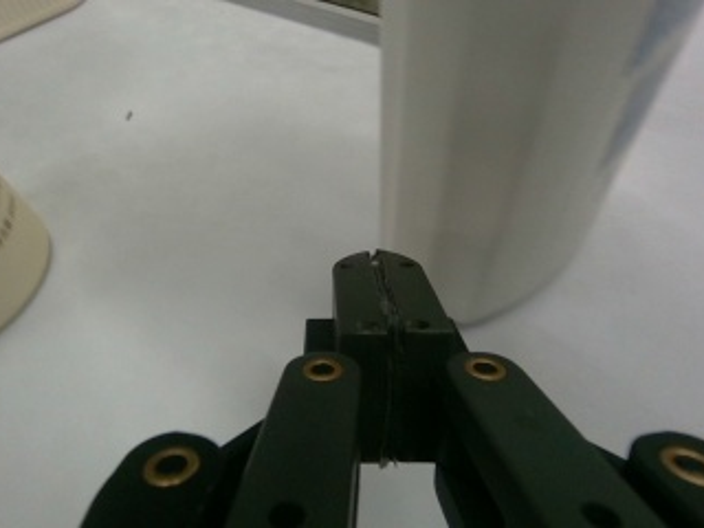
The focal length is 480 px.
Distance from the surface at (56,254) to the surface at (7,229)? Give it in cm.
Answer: It's about 2.8 cm.
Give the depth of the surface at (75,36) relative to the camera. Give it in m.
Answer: Approximately 0.286 m.
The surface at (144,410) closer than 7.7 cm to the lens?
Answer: No
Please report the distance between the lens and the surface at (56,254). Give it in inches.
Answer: The depth is 7.4 in.
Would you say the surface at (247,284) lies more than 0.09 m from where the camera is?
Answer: Yes
